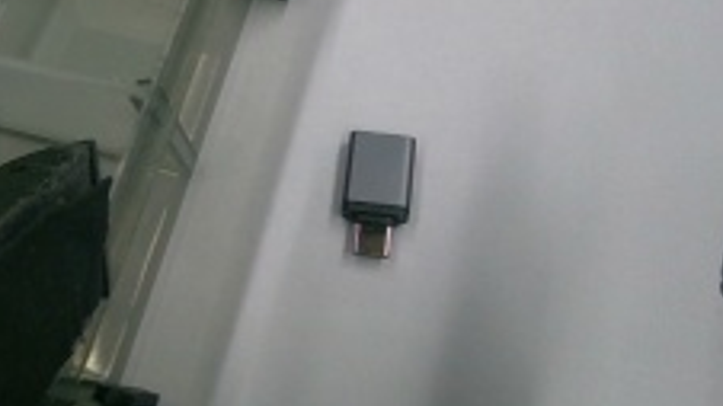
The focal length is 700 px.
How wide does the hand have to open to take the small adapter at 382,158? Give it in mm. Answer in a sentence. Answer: The small adapter at 382,158 has a width of 14 mm.
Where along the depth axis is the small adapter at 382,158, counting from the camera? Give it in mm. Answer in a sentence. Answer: In camera coordinates, the small adapter at 382,158 has a depth of 151 mm.
